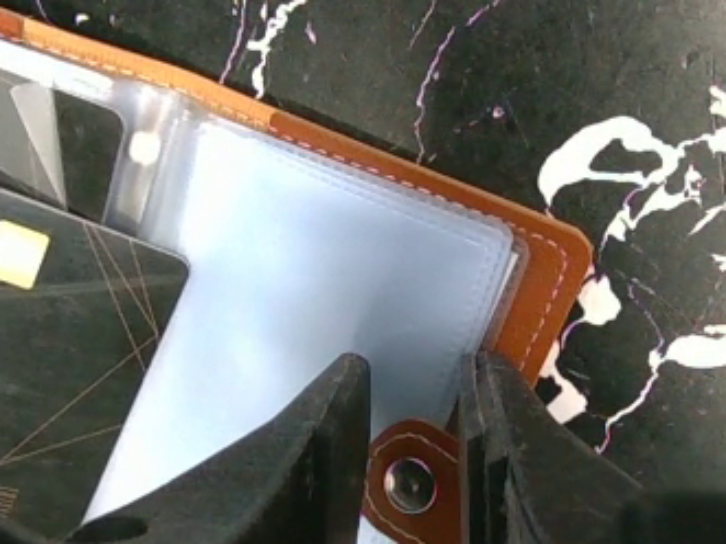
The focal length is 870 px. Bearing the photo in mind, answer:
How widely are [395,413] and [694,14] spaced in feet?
0.271

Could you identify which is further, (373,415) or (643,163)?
(373,415)

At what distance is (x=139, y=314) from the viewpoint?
15.9cm

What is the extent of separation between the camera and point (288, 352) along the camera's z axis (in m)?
0.156

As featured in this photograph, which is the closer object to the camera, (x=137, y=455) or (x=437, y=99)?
(x=437, y=99)

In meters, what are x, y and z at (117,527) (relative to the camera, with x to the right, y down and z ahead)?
(-0.021, 0.022, 0.077)

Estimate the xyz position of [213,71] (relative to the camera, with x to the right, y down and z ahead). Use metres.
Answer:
(-0.025, -0.034, 0.150)

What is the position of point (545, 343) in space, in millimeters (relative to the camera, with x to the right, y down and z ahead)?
(31, 12, 145)

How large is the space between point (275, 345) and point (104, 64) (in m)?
0.056

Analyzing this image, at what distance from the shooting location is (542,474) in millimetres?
88

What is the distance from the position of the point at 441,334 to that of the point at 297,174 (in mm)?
36

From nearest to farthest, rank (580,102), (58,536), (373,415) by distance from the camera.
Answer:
(580,102), (373,415), (58,536)

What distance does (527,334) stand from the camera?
14.4 cm

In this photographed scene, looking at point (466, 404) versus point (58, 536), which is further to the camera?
point (58, 536)

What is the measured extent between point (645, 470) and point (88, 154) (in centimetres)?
11.1

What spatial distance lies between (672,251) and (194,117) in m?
0.083

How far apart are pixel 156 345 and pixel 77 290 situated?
0.017 m

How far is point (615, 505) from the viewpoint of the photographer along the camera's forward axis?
0.078m

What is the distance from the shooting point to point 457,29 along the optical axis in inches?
5.34

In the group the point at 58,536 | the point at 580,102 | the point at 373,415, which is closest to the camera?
the point at 580,102

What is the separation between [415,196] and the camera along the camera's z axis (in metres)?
0.143

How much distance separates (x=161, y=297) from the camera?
158 mm

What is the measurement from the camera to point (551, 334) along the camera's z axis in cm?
14.4
